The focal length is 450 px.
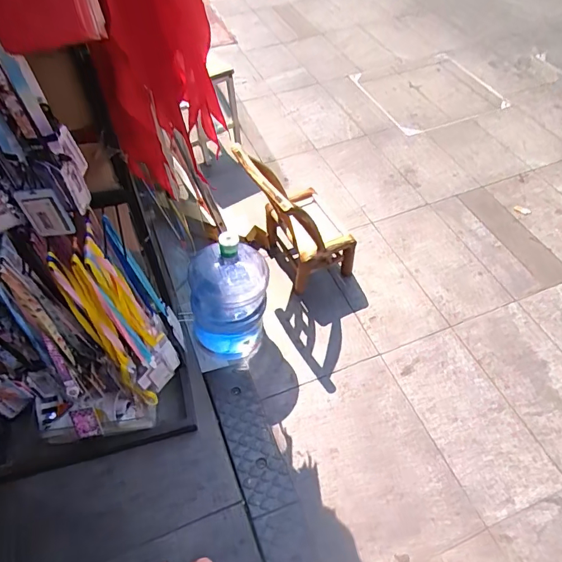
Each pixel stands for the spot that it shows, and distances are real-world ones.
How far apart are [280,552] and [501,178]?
202.7 cm

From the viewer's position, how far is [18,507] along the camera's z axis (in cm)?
124.4

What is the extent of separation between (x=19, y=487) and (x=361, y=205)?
1.73 m

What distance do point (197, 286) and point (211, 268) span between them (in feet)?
0.26

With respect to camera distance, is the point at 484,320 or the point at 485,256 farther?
the point at 485,256

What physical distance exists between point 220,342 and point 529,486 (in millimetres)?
1037

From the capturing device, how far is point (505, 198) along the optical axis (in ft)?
7.18

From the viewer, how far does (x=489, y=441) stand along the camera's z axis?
1399 mm

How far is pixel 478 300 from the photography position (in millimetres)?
1751

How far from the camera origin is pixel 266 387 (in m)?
1.50

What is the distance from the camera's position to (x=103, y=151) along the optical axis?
939 mm

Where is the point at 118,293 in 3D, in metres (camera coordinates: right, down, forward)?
(-0.390, 0.029, 1.068)

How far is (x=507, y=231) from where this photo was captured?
1.99m

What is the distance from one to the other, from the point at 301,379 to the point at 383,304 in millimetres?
475

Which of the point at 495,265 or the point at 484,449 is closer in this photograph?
the point at 484,449

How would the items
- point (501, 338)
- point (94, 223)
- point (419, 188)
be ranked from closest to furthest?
point (94, 223), point (501, 338), point (419, 188)

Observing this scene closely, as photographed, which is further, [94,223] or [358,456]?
[358,456]

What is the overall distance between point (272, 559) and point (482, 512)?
0.61m

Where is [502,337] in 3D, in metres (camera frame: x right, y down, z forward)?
(0.817, 0.207, 1.646)

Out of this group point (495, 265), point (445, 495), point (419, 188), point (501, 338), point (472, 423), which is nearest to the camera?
point (445, 495)

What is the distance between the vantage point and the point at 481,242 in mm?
1945

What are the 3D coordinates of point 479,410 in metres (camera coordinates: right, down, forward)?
(0.649, 0.423, 1.460)

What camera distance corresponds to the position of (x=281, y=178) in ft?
7.54
